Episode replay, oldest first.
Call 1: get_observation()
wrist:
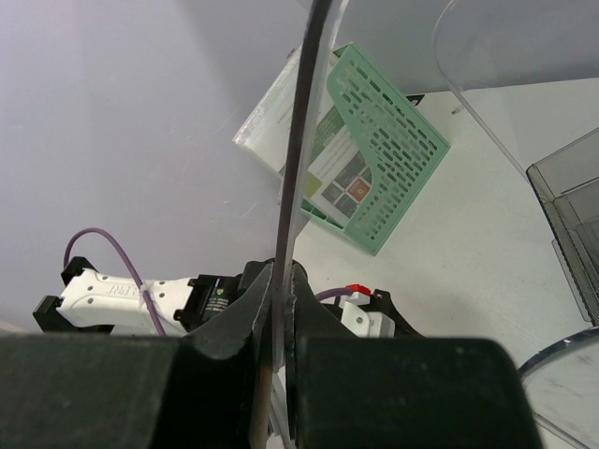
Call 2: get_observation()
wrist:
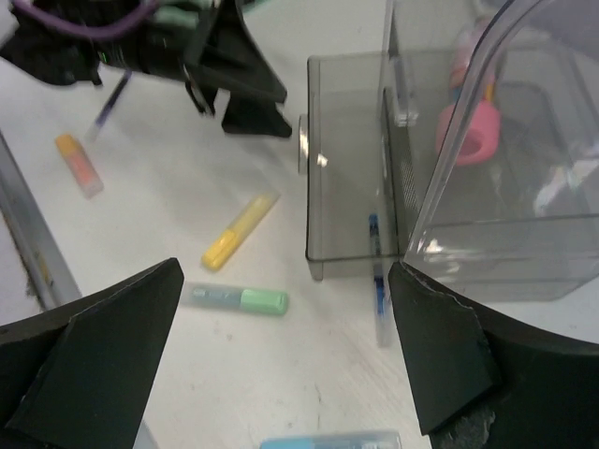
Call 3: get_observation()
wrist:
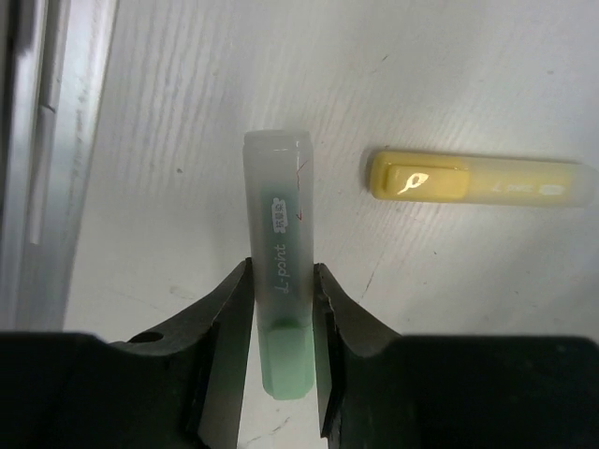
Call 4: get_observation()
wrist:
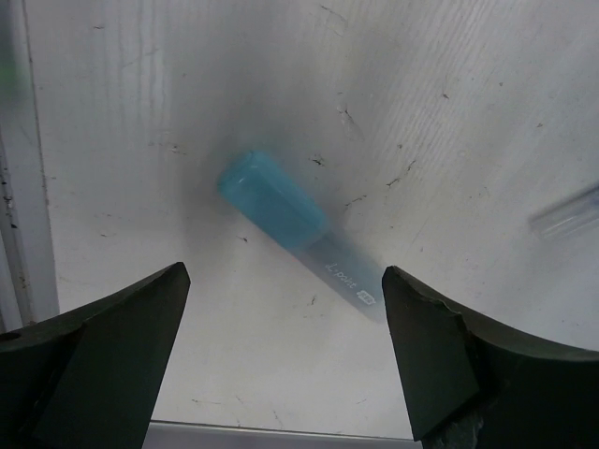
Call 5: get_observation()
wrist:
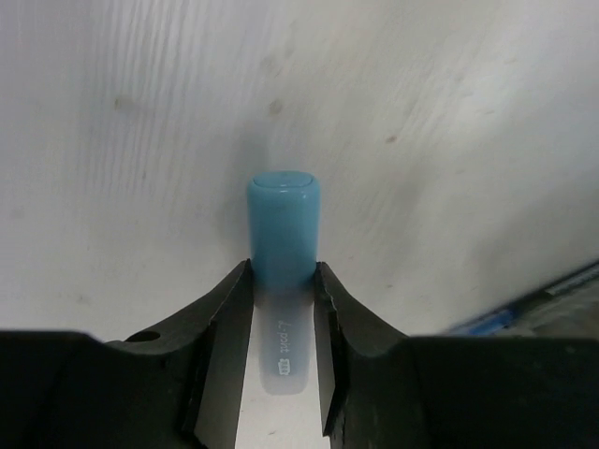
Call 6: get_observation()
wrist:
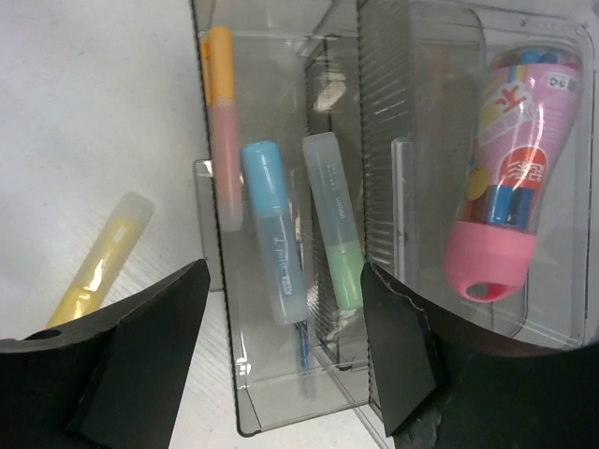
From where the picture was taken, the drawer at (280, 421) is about 32.0 cm away.
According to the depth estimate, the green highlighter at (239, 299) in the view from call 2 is 37.6 cm from the camera.
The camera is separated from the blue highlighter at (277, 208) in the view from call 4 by 14.3 cm.
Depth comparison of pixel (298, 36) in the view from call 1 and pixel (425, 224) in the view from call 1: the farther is pixel (298, 36) in the view from call 1.
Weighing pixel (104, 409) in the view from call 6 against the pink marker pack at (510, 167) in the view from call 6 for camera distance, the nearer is pixel (104, 409) in the view from call 6.
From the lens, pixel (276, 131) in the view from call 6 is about 29.7 cm away.
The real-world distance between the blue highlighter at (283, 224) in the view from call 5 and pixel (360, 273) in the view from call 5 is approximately 7.2 cm.
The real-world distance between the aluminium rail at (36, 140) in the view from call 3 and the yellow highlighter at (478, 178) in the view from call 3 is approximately 21.0 cm.
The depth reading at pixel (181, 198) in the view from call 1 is 90.9 cm.
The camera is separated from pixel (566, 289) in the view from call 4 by 20.6 cm.
